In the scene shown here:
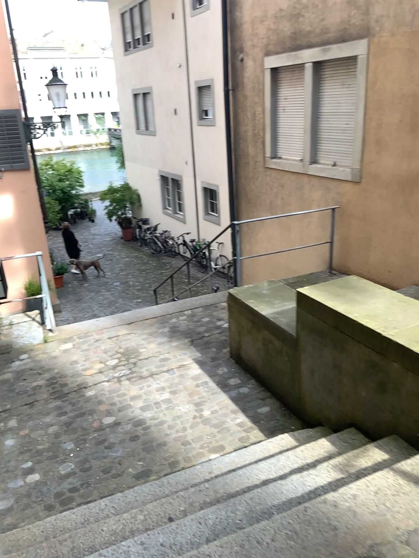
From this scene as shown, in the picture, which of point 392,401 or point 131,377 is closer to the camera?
point 392,401

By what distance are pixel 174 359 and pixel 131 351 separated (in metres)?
0.48

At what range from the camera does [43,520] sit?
2.42 meters

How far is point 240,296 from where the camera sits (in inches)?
153

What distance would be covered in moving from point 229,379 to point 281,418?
689 millimetres

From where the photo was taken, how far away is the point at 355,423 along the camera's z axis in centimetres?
281

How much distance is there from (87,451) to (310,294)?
1.82 m

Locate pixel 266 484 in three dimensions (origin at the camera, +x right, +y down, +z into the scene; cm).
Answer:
(28, 102, 226)

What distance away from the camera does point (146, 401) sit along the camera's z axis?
12.1ft

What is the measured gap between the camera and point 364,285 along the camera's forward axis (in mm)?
3033

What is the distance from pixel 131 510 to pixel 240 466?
0.63 m

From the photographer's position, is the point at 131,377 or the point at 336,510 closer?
the point at 336,510

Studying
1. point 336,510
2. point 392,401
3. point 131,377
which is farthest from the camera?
point 131,377

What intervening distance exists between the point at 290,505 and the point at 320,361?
3.80 feet

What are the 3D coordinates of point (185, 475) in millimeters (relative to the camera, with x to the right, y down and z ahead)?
(-135, 1184, 2729)

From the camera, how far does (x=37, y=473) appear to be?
9.78 ft

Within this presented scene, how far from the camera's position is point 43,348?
15.0 feet

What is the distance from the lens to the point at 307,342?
305cm

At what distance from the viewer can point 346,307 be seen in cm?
273

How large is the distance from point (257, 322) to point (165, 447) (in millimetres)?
1110

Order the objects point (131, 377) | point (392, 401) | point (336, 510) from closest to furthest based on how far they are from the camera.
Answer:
point (336, 510)
point (392, 401)
point (131, 377)

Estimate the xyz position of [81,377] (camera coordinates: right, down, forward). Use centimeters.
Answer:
(-111, 91, 405)
